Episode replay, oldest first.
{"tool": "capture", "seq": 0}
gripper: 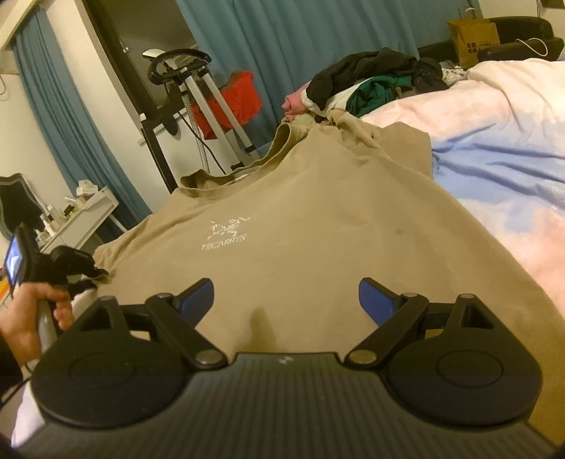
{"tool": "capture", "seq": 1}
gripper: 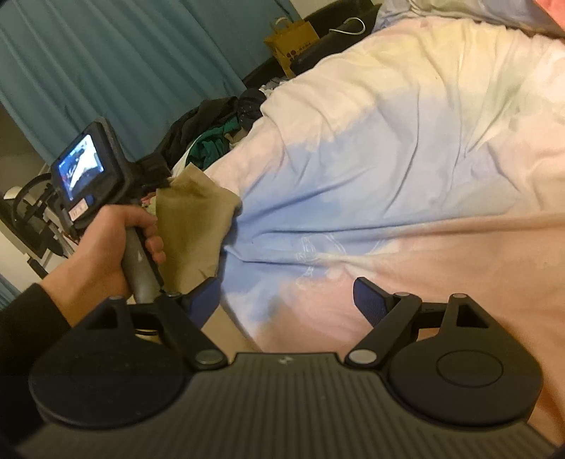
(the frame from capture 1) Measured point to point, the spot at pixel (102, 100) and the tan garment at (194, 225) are 51 inches apart.
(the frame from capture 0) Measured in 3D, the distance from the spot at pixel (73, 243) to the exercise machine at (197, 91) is 40 inches.
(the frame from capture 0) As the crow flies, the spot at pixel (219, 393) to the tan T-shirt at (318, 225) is 9 inches.
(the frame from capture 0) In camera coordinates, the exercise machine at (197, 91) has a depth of 32 inches.
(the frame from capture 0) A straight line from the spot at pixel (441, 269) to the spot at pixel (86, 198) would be 72 inches long.
